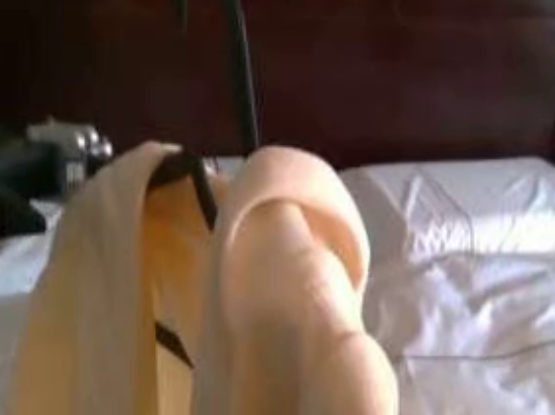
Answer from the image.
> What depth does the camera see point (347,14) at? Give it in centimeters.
179.8 centimeters
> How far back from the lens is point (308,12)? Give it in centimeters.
177.3 centimeters
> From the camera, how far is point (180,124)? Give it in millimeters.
1766 millimeters
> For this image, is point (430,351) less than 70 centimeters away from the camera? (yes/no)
no
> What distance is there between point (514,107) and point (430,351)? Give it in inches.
43.9 inches
